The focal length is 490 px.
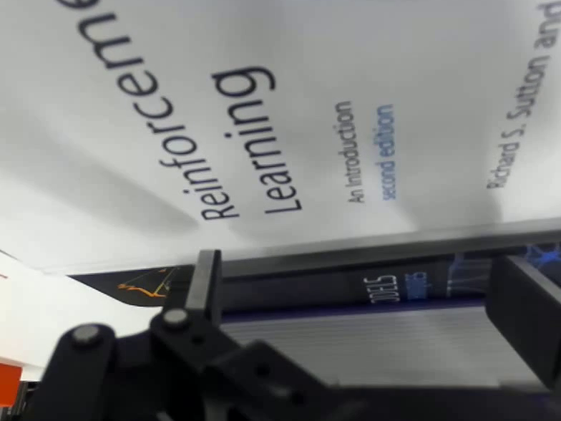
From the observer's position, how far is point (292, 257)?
0.17 m

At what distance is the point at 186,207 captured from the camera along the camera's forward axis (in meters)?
0.14

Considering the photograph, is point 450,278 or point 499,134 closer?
point 499,134

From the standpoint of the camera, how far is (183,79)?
0.318 ft

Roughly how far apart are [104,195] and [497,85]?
102 mm

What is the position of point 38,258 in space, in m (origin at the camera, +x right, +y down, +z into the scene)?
(-0.088, 0.018, 0.174)

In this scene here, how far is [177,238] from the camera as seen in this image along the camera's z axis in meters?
0.16

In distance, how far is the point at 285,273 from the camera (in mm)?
173

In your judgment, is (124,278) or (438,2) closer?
(438,2)

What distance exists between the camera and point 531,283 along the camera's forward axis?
0.14 m

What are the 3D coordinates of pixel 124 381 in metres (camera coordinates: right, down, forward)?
(-0.034, 0.037, 0.105)

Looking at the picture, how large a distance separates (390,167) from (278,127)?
0.03 m

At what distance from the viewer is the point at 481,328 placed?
0.19 meters

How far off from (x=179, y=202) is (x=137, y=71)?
5.2cm

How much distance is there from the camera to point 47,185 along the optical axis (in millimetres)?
131

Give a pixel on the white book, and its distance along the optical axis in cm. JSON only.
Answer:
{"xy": [105, 142], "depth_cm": 11.5}

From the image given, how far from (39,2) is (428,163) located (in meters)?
0.09

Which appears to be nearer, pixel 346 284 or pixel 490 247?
pixel 490 247
